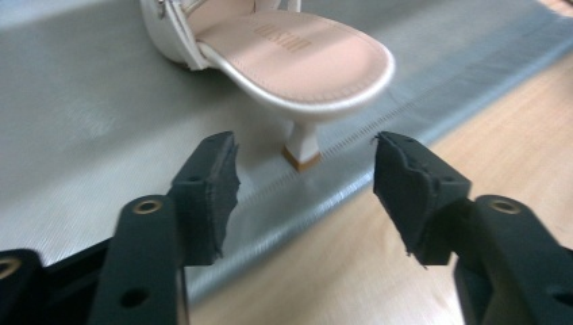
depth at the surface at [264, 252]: 135 mm
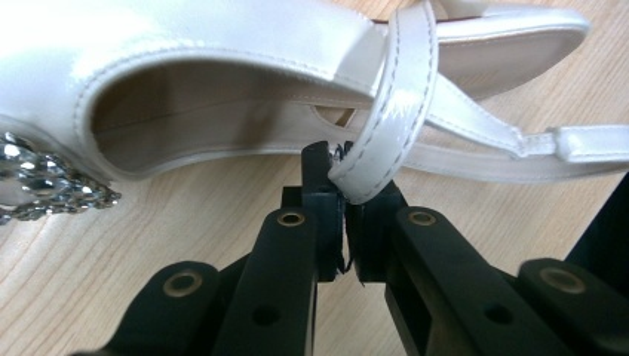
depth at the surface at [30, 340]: 141 mm
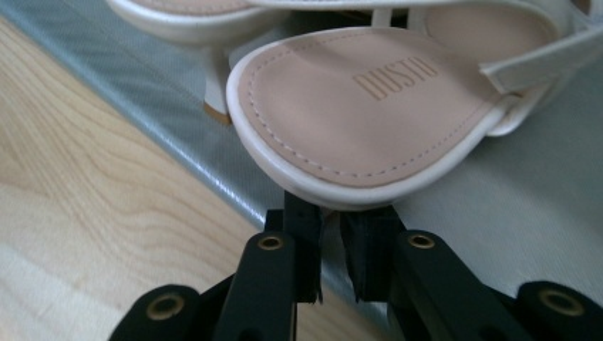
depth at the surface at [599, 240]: 127 mm
